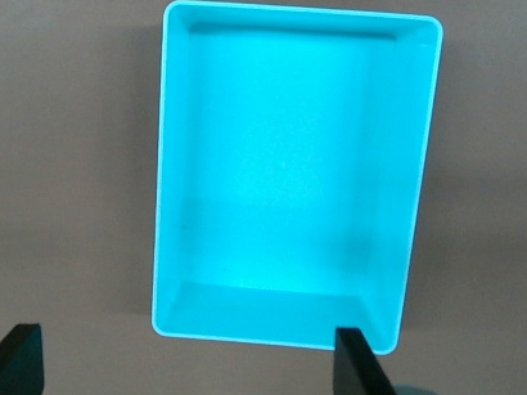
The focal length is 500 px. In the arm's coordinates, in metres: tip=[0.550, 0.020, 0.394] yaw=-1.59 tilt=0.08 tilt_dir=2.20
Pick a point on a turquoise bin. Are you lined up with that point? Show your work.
Turquoise bin: at (294, 110)
Spot straight below the gripper: (236, 151)
Error right in the picture ≈ 0.064 m
Error up in the picture ≈ 0.045 m
Picture right, in the arm's axes = (cos(yaw), sin(yaw)) = (cos(-1.59), sin(-1.59)) = (-0.019, -1.000)
Picture up, in the arm's axes = (-sin(yaw), cos(yaw)) = (1.000, -0.019)
Move = error right * picture right + error up * picture up = 0.064 * (-0.019, -1.000) + 0.045 * (1.000, -0.019) = (0.044, -0.065) m
New position = tip + move = (0.550, 0.020) + (0.044, -0.065) = (0.594, -0.045) m
Distance to move = sqrt(0.044^2 + (-0.065)^2) = 0.078 m
Lined up (within 0.02 m)? 0.078 >= 0.02, so no
